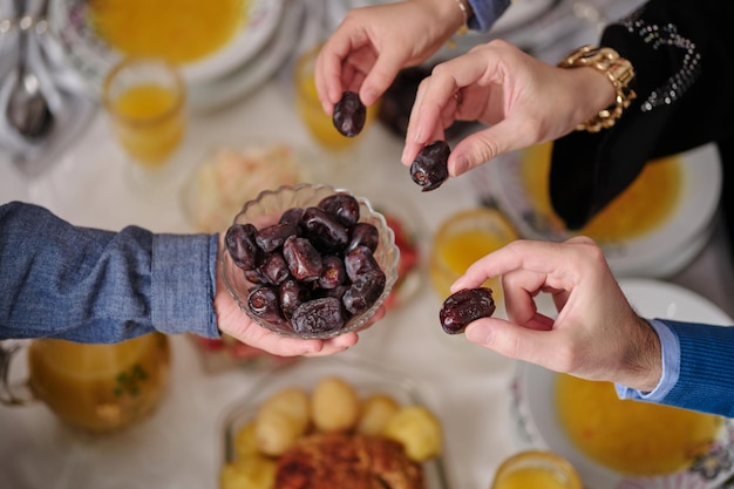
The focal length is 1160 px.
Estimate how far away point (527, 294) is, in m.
0.862
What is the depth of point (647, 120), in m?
1.008
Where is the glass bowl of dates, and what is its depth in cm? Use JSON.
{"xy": [310, 262], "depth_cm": 86.0}
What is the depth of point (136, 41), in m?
1.201
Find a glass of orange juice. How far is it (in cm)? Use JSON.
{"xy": [145, 111], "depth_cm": 115.5}
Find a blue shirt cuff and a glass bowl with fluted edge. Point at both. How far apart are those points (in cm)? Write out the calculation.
Blue shirt cuff: at (184, 284), depth ≈ 89.9 cm
Glass bowl with fluted edge: at (271, 216), depth ≈ 93.5 cm
Offset across the image ≈ 8.4 cm
Depth offset = 93.5 - 89.9 = 3.6 cm
Straight-line distance = √(offset across the image² + depth offset²) = √(8.4² + 3.6²) = 9.1 cm
